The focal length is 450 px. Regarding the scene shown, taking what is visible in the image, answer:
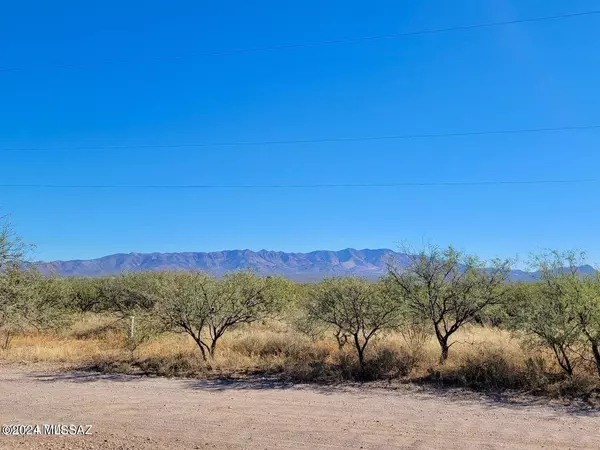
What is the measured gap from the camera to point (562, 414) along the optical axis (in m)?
9.28

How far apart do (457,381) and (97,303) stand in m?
28.6

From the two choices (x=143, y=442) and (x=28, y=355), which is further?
(x=28, y=355)

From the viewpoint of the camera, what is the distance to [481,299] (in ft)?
45.2

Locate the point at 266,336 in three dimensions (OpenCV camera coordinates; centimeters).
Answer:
(-130, 433, 1744)

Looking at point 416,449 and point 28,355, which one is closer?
point 416,449

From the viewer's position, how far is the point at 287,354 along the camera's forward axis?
610 inches

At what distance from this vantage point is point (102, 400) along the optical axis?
1070 centimetres

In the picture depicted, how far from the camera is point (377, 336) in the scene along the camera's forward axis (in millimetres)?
15305

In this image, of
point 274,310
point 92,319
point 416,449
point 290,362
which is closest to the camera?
point 416,449

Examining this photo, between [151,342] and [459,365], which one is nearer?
[459,365]

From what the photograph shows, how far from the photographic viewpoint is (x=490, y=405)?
10.0 metres

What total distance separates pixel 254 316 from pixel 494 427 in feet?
28.5

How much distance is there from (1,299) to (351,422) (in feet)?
43.5

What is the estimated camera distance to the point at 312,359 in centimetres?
1441

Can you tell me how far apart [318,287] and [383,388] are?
13.6 feet

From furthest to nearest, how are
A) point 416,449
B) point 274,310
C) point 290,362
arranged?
1. point 274,310
2. point 290,362
3. point 416,449

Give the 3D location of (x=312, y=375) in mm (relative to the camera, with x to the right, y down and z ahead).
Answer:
(358, 4310, 12852)

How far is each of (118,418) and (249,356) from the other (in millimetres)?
6620

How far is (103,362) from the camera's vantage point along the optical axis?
1486cm

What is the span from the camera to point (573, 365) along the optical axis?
1164cm

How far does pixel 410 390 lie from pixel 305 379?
2.96 metres

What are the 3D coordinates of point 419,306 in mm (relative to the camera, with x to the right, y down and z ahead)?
(3776, 2575, 14180)
